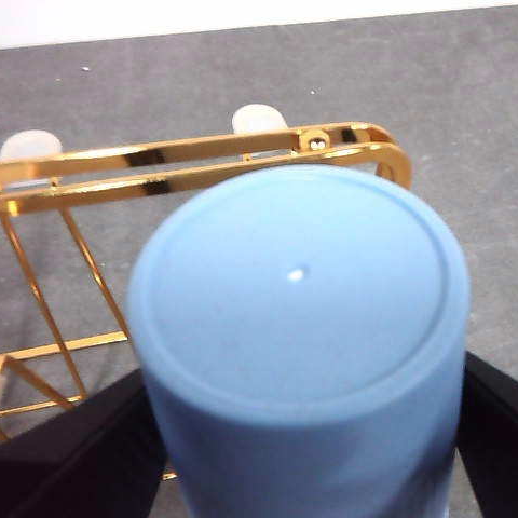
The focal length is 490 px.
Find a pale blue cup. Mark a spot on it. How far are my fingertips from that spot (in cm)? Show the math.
Where the fingertips would meet: pixel (311, 358), depth ≈ 13.3 cm
Pale blue cup: pixel (300, 294), depth ≈ 7.9 cm
Ahead = object depth - fingertip depth = 7.9 - 13.3 = -5.4 cm
Right of the fingertips ≈ -0.2 cm
Down from the fingertips ≈ -2.1 cm
Total distance = √(ahead² + right² + down²) = √((-5.4)² + (-0.2)² + (-2.1)²) = 5.8 cm
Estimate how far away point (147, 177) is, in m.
0.119
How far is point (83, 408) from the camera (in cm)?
9.5
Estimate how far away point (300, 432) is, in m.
0.066
